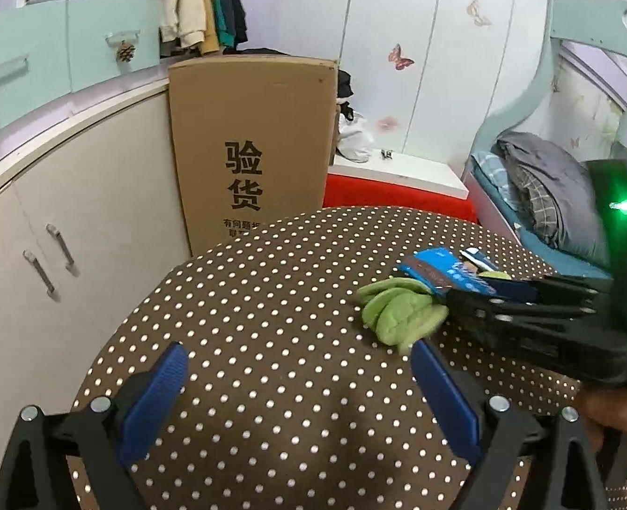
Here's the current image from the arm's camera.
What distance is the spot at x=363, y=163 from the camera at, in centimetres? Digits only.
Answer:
120.6
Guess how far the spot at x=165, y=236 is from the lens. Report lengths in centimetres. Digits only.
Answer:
81.1
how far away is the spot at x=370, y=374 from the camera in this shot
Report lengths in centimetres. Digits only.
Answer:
17.3
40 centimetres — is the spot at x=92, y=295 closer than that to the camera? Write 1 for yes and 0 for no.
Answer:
0
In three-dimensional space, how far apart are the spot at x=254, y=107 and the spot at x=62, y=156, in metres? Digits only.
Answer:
0.465
